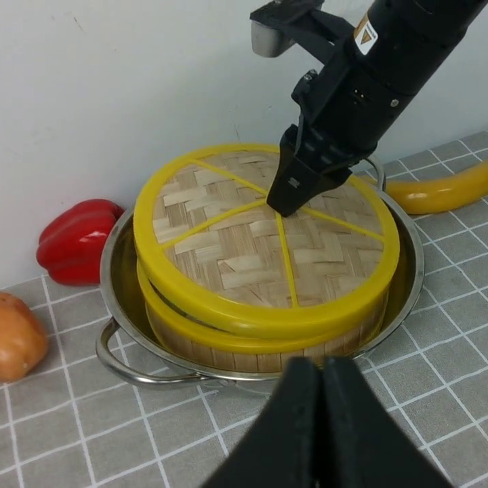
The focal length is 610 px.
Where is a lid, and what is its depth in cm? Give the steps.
Pixel: (273, 276)
Edges: (138, 197), (385, 289)
Span in pixels = sqrt((385 - 138)^2 + (289 - 197)^2) = 264 px
Physical span ≈ 21.4 cm
Distance = focal length * physical span / span in pixels = 610 * 21.4 / 264 = 49.4 cm
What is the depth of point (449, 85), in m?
0.724
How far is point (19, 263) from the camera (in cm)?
58.6
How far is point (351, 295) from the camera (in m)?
0.456
